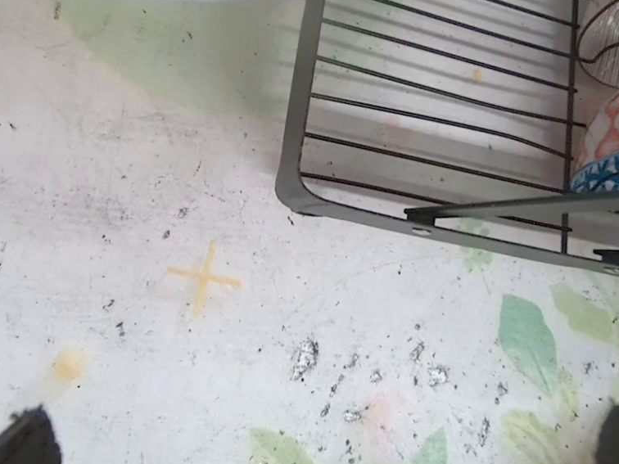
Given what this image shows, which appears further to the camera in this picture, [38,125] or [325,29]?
[325,29]

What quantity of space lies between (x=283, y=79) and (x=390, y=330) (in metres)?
0.13

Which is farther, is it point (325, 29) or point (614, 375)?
point (614, 375)

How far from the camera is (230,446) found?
26.5 centimetres

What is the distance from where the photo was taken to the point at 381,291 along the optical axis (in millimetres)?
283

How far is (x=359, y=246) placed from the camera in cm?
28.0

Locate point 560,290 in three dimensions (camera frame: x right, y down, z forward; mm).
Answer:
(140, 28, 309)

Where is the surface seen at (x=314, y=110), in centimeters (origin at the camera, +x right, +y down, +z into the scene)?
(0.3, -5.9, 27.3)

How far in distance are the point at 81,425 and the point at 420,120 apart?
203mm

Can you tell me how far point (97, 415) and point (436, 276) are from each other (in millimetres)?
166

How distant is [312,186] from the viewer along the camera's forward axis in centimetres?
27.2

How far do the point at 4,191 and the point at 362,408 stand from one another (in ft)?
0.61

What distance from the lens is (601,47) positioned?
0.29 metres

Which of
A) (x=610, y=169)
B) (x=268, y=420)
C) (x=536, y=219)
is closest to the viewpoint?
(x=610, y=169)

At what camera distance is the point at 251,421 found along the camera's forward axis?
26.8 cm

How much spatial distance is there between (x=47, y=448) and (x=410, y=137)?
0.737 ft

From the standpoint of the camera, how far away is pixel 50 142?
9.63 inches

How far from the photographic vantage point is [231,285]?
265mm

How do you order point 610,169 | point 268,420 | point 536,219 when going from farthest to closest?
point 536,219
point 268,420
point 610,169

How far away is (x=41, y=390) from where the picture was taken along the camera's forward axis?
0.25 meters

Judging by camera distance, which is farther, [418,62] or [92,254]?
[418,62]

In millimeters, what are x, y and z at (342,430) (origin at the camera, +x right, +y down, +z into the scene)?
(17, 84, 278)

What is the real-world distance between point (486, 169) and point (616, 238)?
90 mm
